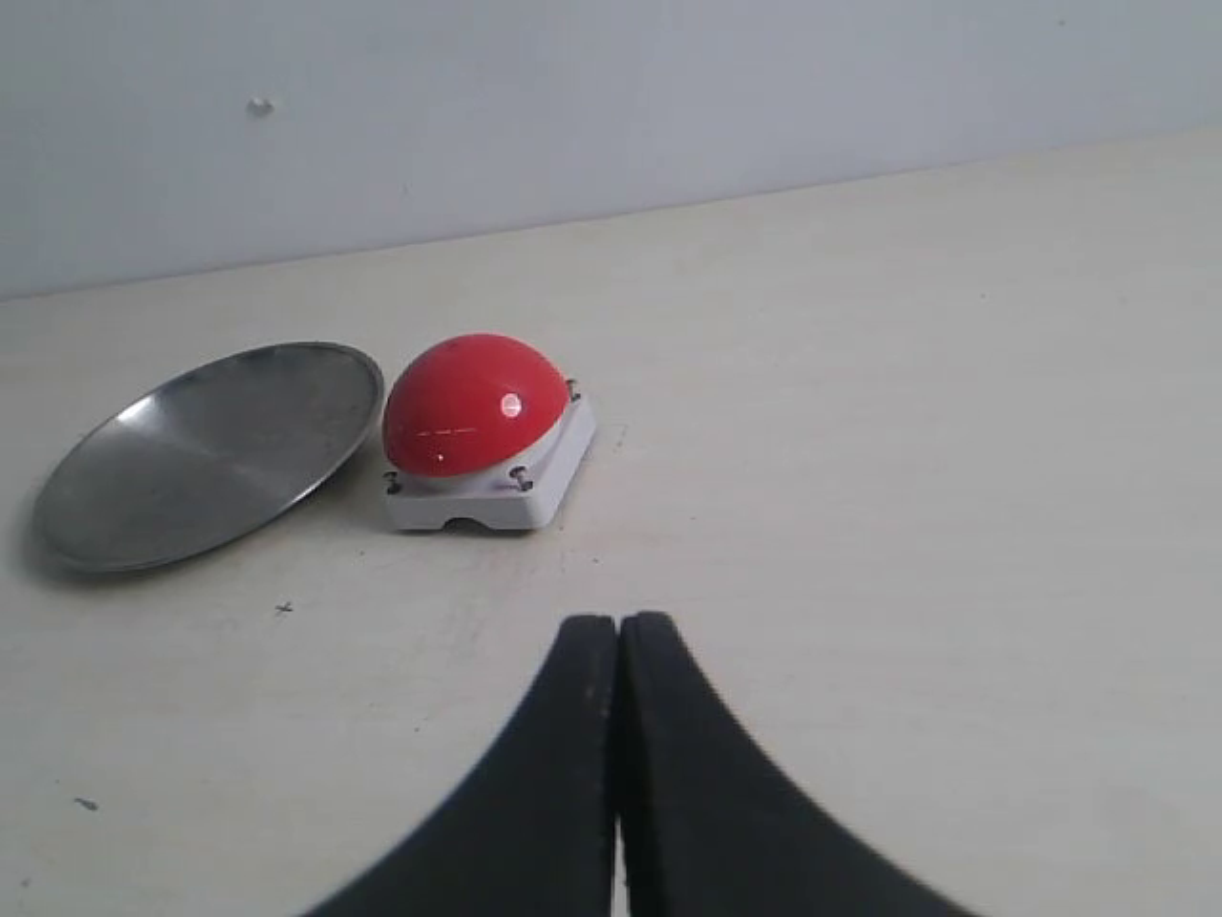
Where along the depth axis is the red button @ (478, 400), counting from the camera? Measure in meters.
0.435
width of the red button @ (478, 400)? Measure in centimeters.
9.0
